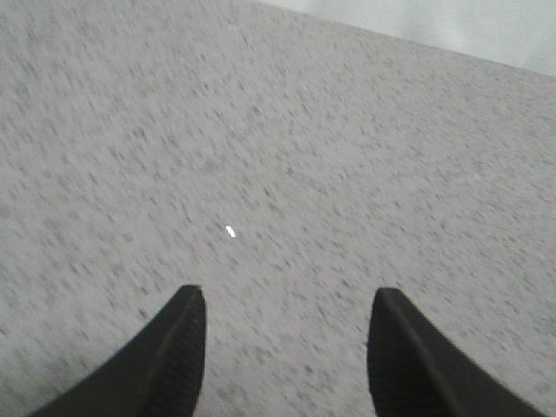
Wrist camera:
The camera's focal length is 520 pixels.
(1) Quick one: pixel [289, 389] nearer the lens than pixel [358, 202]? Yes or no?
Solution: yes
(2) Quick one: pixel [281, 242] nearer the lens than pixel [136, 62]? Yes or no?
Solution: yes
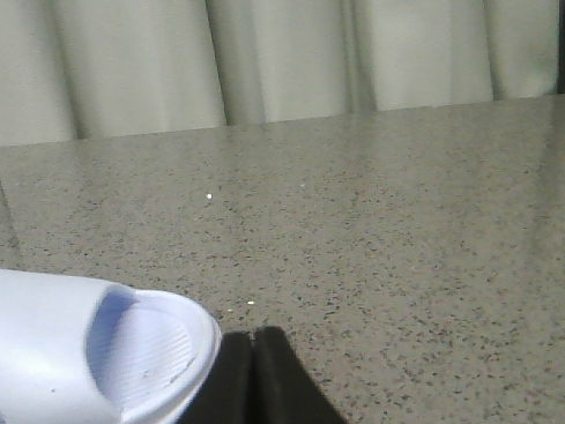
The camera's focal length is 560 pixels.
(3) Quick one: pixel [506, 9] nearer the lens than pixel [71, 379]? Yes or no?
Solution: no
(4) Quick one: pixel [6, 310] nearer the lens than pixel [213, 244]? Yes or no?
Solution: yes
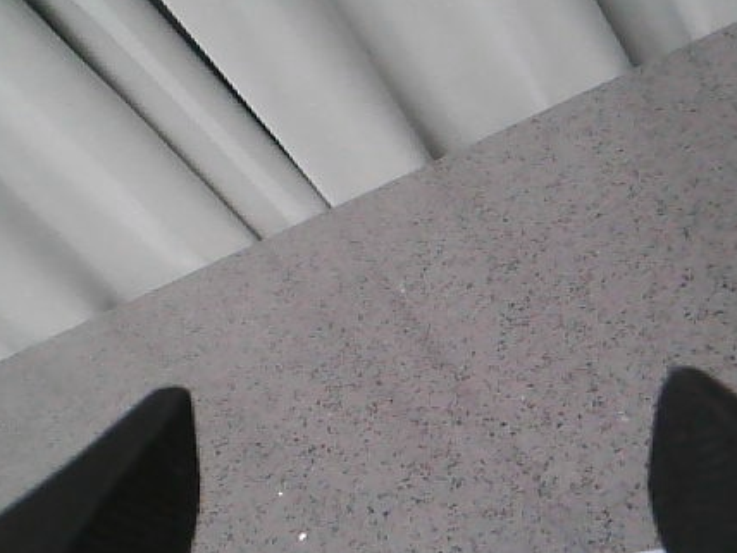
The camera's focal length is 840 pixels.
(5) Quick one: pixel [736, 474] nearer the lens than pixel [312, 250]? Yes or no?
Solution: yes
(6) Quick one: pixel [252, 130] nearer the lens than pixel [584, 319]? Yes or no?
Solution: no
